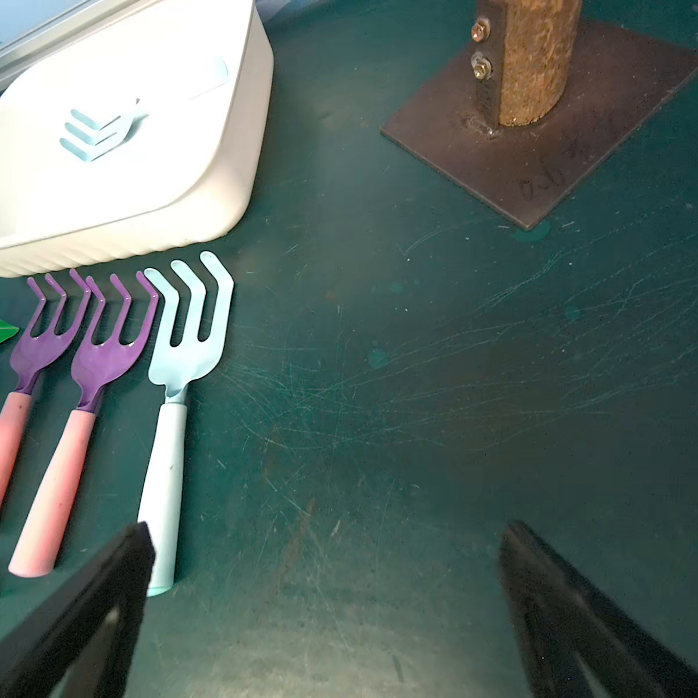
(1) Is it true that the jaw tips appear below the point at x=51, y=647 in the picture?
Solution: no
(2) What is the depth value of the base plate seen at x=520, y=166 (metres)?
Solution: 0.260
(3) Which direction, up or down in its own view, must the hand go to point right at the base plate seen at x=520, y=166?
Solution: up
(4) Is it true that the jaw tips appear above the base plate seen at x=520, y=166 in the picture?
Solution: no
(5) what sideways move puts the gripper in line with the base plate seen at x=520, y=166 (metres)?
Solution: 0.134 right
